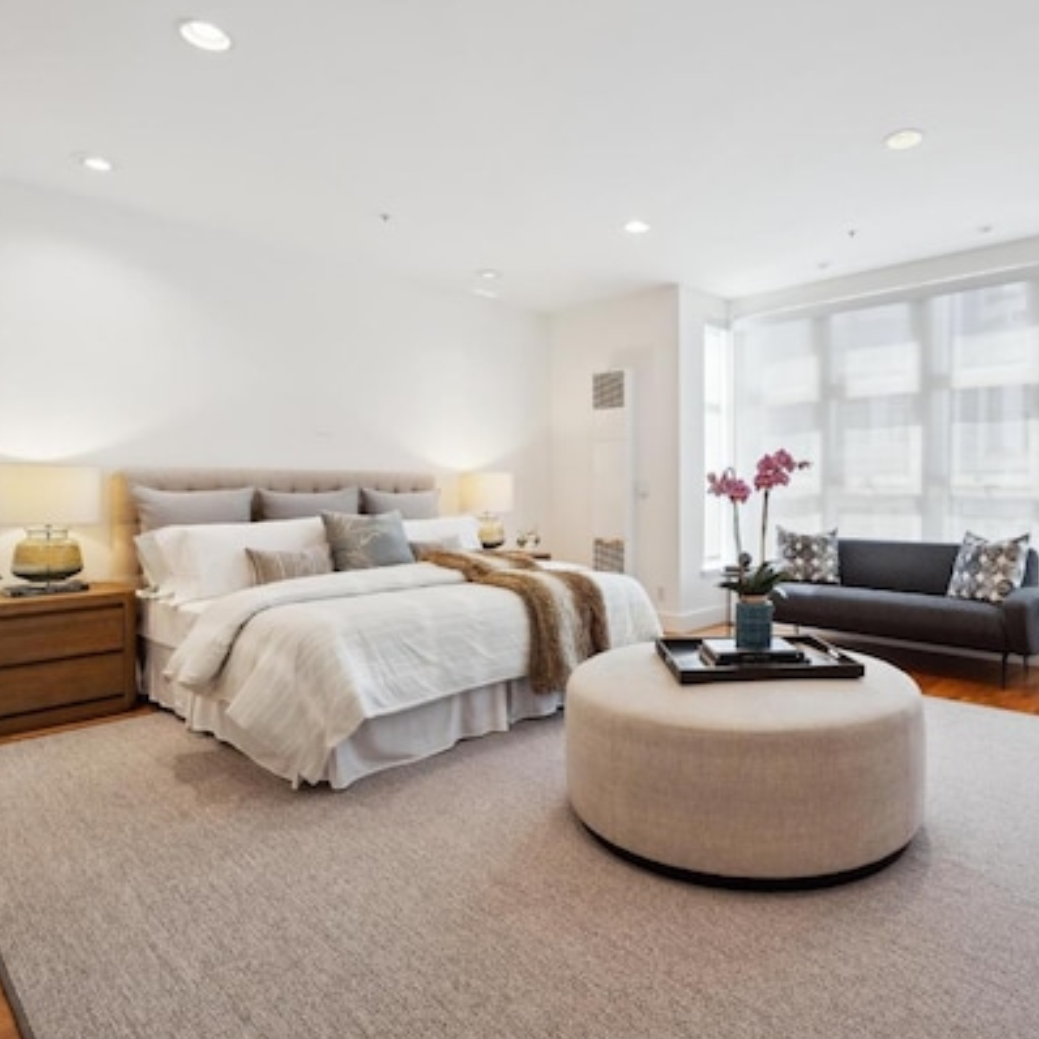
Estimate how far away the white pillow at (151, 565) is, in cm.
387.6
